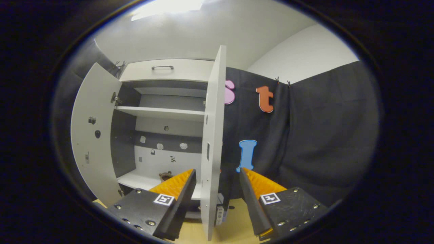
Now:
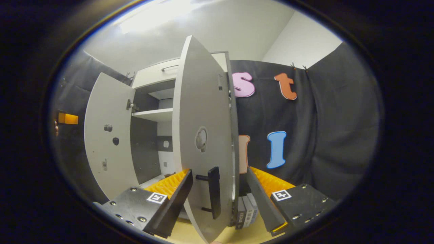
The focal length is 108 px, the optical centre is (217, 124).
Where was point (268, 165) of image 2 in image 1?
[237, 169]
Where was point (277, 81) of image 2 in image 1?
[257, 93]
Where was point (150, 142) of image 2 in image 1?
[128, 136]
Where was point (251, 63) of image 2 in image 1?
[237, 71]
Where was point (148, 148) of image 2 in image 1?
[125, 142]
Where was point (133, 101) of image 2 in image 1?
[117, 95]
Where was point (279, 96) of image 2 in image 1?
[256, 107]
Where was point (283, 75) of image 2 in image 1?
[264, 88]
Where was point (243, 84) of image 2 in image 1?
[225, 91]
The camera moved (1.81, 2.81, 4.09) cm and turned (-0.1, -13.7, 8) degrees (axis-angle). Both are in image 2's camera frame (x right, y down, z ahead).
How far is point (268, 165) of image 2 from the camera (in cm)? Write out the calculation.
Match in image 1: (237, 169)
Lens distortion: too large to triangulate
Estimated depth ≈ 68.9 cm
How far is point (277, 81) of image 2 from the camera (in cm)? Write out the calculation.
Match in image 1: (257, 93)
Lens distortion: too large to triangulate
Estimated depth ≈ 72.6 cm
